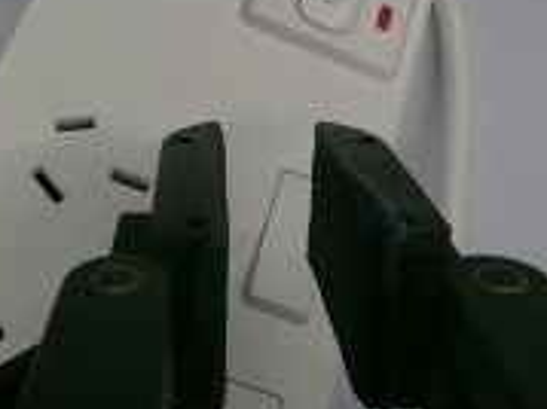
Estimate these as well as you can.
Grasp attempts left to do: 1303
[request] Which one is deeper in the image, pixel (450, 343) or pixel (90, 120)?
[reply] pixel (90, 120)
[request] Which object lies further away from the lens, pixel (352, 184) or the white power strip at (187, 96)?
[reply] the white power strip at (187, 96)
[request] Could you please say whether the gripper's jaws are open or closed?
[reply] Open, with a gap between them.
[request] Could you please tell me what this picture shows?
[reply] Two dark gripper fingers are held over a white power strip with socket slots, a red mark and a white cable beside it, on a pale surface.
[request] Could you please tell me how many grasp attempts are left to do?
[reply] There are 1303 grasp attempts left to do.
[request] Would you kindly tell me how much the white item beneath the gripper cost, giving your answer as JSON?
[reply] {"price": null, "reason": "The photo does not show what it cost, so I can't tell."}
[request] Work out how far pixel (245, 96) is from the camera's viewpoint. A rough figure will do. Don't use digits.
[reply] fourteen centimetres
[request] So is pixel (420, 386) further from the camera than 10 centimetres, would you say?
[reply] no
